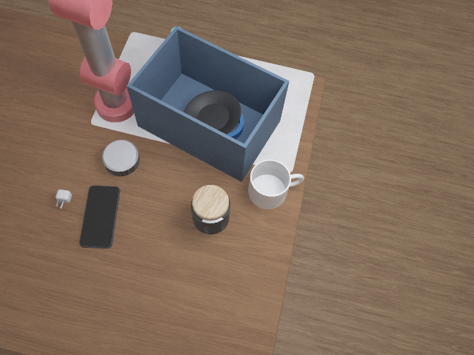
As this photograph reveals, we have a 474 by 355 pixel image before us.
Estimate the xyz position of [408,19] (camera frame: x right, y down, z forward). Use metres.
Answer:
(0.782, -0.721, 2.207)

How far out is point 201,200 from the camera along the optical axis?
3.369 ft

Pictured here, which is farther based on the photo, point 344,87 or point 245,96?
point 344,87

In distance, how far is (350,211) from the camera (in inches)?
70.72

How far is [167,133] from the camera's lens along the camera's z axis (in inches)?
45.49

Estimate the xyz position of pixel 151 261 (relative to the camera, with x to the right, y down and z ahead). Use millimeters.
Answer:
(-189, 186, 1070)

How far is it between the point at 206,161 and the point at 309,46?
115.5 cm

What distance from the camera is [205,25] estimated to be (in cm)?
214.5

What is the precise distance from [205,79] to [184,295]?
54.8 cm

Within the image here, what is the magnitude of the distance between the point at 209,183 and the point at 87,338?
16.90 inches

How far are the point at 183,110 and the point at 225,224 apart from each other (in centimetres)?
33.5

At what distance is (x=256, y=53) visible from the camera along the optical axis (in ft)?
6.857

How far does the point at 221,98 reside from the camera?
120.6 cm

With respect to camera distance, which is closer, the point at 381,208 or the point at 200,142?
the point at 200,142

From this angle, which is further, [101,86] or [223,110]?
[223,110]

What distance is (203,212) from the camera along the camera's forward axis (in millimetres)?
1015

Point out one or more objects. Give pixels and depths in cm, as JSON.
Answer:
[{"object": "phone", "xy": [100, 217], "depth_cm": 110.0}, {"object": "can", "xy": [121, 157], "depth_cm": 113.5}]

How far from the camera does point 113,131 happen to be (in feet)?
3.953
